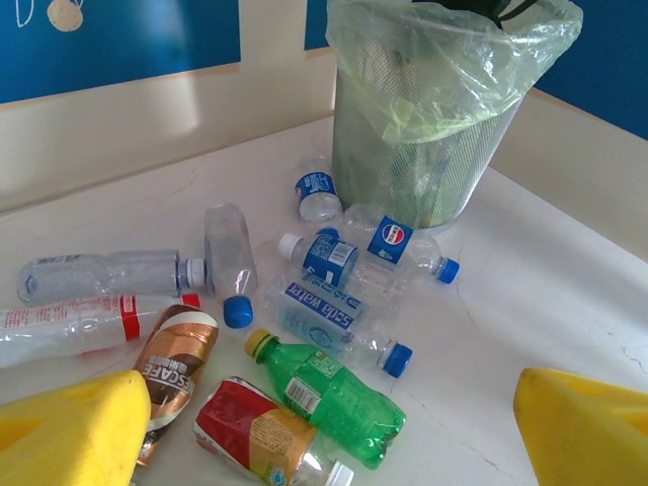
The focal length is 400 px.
1. Suppose someone rolled the green bottle at (334, 393) directly at the liner at (456, 61). Would it head toward the left or right of the photo? Format: JSON
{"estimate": "right"}
2. Does a tool sliding straight from the liner at (456, 61) to the cap at (258, 344) move toward the image's right edge? Format: JSON
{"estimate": "no"}
3. From the camera's own point of view, is the bin at (425, 172) toward its left or right? Format: JSON
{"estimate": "right"}
